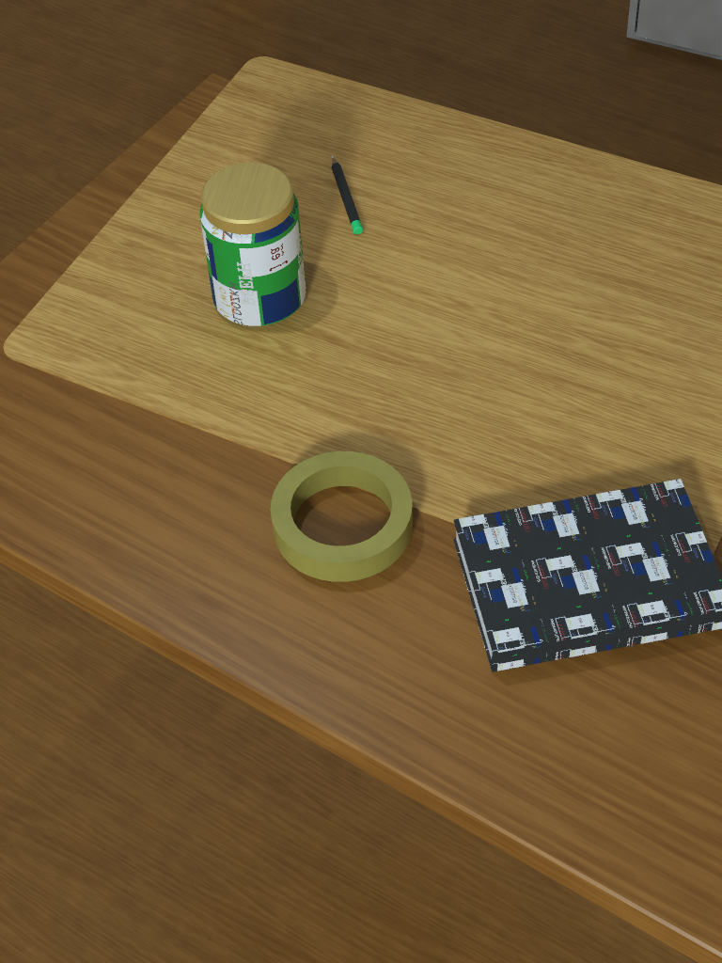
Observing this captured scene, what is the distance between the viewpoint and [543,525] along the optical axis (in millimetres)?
1201

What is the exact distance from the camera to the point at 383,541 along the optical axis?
1198 mm

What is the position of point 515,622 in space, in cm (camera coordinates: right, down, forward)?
(10.9, 9.9, 114.8)

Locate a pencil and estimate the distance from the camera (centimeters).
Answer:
[346, 197], 146.1 centimeters

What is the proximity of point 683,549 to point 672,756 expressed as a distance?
6.23 inches

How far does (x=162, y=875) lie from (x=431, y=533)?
0.923 metres

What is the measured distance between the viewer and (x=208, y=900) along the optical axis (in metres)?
1.965

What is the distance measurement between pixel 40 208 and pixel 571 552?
180.3 cm

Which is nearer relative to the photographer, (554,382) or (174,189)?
(554,382)

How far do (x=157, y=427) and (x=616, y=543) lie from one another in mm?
381

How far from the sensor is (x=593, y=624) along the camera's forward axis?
1144mm

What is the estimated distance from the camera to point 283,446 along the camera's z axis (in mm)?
1291

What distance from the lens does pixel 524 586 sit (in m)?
1.167

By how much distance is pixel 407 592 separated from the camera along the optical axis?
1200 mm

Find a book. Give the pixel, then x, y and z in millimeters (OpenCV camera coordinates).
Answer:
[588,575], at (164, 67, 1171)

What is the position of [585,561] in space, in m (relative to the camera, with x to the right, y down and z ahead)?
(0.162, 0.058, 1.179)

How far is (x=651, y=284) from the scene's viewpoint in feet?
4.557

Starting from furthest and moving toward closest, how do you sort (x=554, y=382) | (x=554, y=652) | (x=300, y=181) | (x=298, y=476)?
(x=300, y=181)
(x=554, y=382)
(x=298, y=476)
(x=554, y=652)
